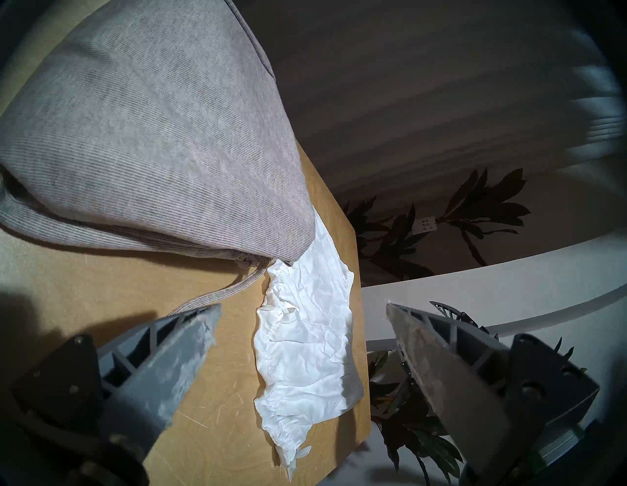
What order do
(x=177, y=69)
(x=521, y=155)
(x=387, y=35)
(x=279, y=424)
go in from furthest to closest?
1. (x=521, y=155)
2. (x=387, y=35)
3. (x=279, y=424)
4. (x=177, y=69)

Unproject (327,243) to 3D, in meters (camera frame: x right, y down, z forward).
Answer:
(0.041, 0.004, 0.502)

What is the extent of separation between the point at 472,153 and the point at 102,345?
1482 millimetres

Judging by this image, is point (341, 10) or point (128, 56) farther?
point (341, 10)

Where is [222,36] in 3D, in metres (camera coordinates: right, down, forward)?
(-0.072, -0.171, 0.171)

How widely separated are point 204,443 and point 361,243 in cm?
130.5

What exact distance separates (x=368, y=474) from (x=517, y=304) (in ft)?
3.842

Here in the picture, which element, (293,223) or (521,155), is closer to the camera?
(293,223)

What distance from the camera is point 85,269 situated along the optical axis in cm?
12.3

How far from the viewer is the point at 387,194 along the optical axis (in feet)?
4.635

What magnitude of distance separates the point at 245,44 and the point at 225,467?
1.269 ft

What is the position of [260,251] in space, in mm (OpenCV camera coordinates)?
(-33, 7, 164)

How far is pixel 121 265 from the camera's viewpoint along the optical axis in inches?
5.71

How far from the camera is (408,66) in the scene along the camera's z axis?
78.3 cm

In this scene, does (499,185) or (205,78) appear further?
(499,185)

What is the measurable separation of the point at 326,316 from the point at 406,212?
1.179 m

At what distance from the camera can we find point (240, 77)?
0.625 feet

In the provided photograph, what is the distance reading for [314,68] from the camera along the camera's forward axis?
0.811m

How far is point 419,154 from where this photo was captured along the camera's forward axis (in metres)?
1.155

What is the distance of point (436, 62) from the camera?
2.487ft

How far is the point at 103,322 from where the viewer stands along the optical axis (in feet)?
0.413

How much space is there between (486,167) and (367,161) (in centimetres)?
68.6

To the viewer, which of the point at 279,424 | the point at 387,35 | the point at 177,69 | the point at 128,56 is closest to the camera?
the point at 128,56
